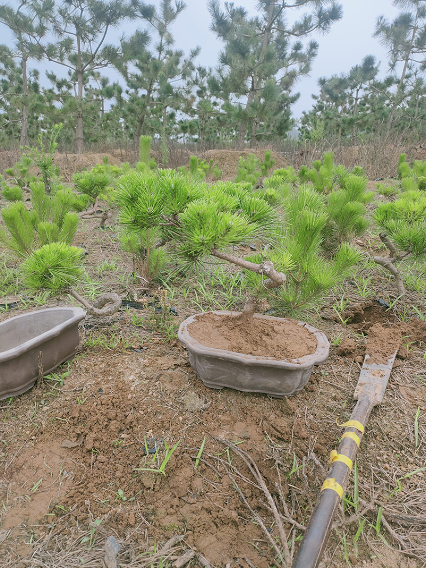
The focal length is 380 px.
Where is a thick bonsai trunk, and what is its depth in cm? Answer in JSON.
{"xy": [256, 268], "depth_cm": 88.0}
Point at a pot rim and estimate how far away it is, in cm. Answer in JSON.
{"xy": [255, 359], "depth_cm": 91.1}
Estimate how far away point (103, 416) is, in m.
0.94
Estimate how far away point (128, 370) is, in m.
1.09
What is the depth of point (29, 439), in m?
0.91
